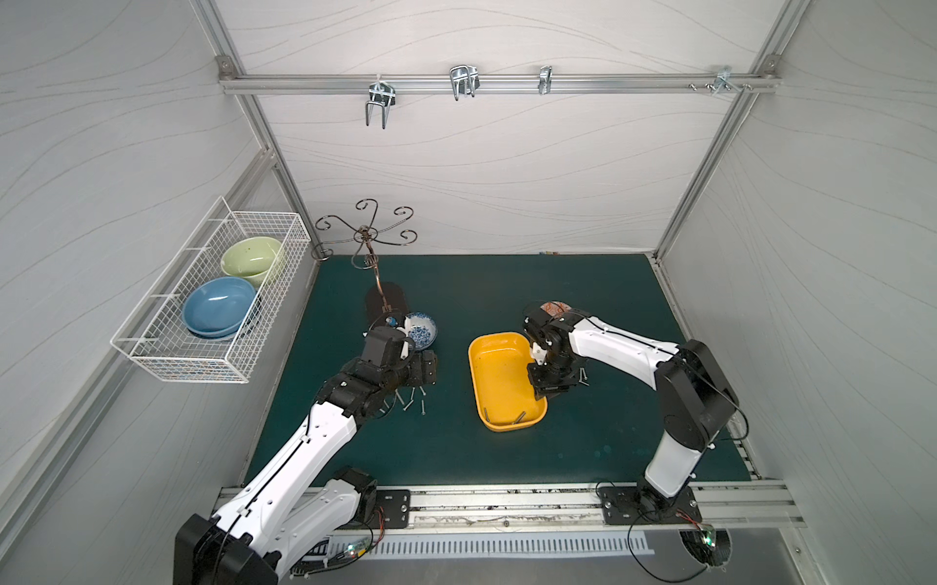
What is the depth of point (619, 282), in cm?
117.2
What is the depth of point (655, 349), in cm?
52.9
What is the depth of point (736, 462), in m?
0.823
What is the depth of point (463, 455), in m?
0.830
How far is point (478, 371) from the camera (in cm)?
93.6
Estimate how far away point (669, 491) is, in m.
0.625
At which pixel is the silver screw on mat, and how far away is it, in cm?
(412, 398), 90.6 cm
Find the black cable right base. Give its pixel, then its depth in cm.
(601, 481), 77.9 cm
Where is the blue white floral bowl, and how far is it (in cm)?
(422, 329), 102.7 cm
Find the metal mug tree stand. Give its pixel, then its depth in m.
(367, 235), 0.840 m
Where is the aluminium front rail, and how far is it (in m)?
(484, 507), 0.767 m
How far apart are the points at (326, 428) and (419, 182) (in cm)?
76.2
